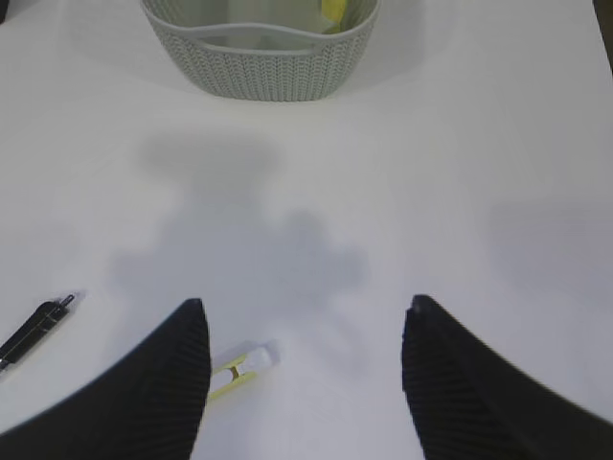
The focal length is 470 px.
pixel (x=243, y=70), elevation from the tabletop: 5.5 cm
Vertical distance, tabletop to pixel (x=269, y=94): 1.8 cm
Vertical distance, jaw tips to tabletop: 19.2 cm
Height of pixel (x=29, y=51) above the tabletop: 0.0 cm
